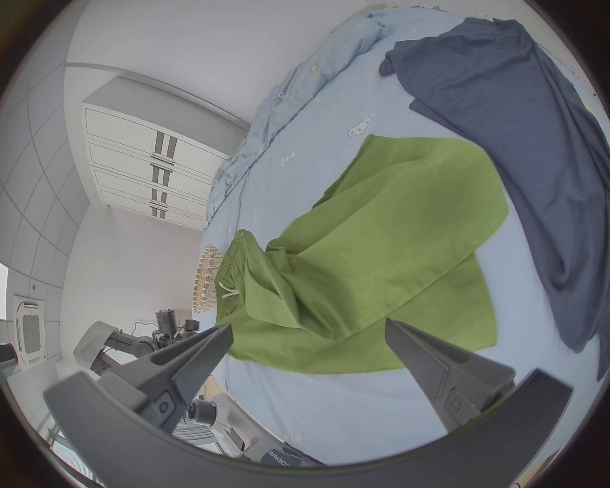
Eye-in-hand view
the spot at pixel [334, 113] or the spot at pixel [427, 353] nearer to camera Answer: The spot at pixel [427, 353].
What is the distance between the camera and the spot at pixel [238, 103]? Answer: Approximately 118.8 cm.
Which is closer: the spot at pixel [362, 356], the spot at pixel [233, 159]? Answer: The spot at pixel [362, 356].
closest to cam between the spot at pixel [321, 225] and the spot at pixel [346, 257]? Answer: The spot at pixel [346, 257].
